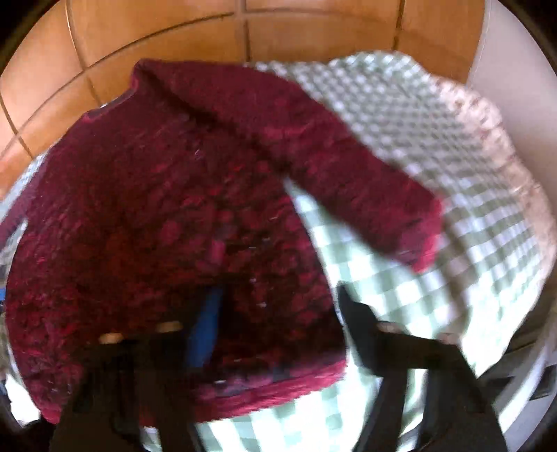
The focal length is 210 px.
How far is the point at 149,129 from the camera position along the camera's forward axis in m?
0.211

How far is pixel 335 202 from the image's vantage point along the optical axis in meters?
0.150

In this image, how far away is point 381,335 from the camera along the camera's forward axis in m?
0.070

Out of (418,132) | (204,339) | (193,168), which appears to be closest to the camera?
(204,339)

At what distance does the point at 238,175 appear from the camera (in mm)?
161

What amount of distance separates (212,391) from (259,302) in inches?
2.15

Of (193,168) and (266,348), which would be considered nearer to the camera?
(266,348)

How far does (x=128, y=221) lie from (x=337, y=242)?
0.162 m

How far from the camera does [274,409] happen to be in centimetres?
9.5

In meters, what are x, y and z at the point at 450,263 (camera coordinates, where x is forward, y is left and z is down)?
(0.140, -0.151, 0.025)

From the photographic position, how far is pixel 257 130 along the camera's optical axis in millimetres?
186

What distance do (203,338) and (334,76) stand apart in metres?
0.415

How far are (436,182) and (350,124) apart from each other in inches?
5.11

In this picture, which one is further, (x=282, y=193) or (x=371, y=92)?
(x=371, y=92)

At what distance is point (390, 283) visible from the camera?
5.17 inches

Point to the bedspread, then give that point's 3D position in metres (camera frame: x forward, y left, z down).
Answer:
[435,156], at (0.213, -0.212, -0.102)

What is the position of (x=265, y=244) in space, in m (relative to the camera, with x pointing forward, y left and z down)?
(0.128, 0.006, 0.006)

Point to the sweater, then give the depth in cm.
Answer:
[157,209], 14.8 cm

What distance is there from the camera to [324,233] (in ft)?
0.470
